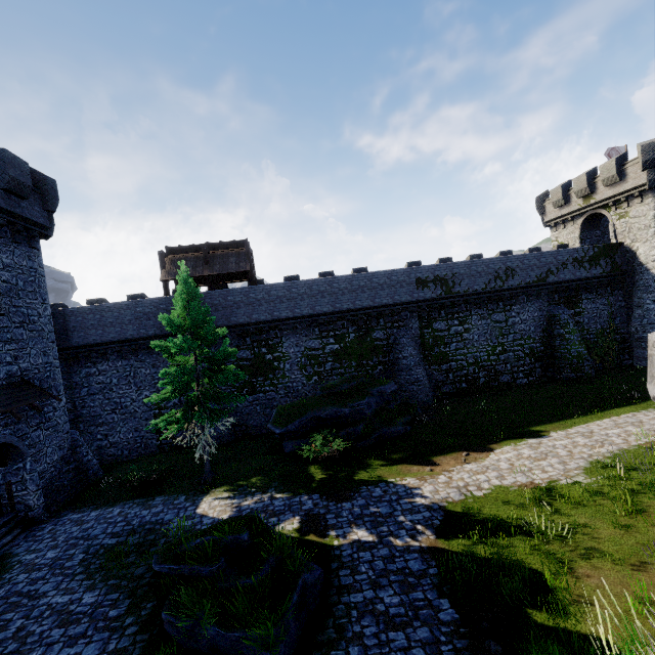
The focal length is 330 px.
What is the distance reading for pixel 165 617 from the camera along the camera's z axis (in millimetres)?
7625

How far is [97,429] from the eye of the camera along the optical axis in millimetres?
22266

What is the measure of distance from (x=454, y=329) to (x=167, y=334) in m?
21.2

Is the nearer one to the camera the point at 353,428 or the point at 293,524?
the point at 293,524

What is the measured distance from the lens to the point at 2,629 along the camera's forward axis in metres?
8.83

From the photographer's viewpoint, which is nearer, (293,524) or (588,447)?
(293,524)

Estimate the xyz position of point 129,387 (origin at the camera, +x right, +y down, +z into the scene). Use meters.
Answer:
(-13.61, 4.12, 22.52)

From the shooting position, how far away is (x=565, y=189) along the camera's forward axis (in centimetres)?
3120

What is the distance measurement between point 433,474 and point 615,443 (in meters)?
8.13

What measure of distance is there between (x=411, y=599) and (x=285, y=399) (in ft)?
55.5

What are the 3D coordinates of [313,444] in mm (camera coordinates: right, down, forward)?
(-694, 5887, 16453)

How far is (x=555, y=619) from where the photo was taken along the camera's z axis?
6.83m

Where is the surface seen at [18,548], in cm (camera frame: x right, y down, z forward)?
(-1212, 867, 1287)

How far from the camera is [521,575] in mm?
8055

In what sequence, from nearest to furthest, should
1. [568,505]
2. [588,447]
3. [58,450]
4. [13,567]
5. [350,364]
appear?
[568,505] → [13,567] → [588,447] → [58,450] → [350,364]

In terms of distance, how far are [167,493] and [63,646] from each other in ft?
24.4

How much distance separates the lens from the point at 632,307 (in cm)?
2720

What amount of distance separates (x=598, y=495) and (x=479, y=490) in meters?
3.61

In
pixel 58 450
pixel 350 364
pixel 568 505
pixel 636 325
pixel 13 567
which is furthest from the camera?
pixel 636 325

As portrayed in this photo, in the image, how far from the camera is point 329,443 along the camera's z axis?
1731cm

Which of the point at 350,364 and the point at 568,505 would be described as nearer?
the point at 568,505

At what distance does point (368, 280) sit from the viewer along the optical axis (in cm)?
2427

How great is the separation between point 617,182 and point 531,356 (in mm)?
15774
